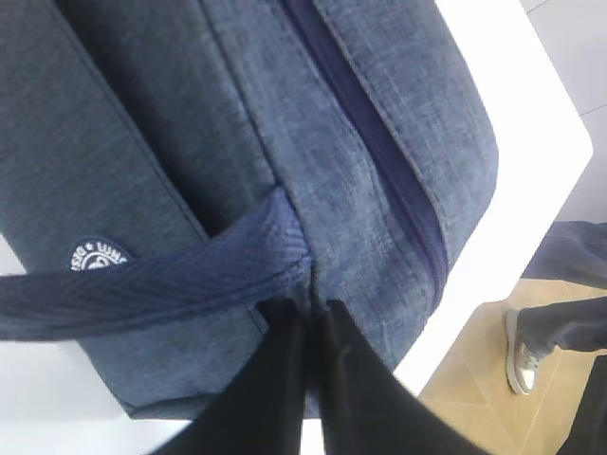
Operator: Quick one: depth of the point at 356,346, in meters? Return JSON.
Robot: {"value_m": 0.09}
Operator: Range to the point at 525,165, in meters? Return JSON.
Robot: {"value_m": 0.56}
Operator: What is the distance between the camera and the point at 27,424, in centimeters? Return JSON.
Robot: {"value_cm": 21}
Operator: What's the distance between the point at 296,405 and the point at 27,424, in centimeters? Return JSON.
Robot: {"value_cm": 19}
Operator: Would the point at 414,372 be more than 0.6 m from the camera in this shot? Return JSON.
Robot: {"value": false}
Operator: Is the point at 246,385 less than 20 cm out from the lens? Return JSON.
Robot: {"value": true}
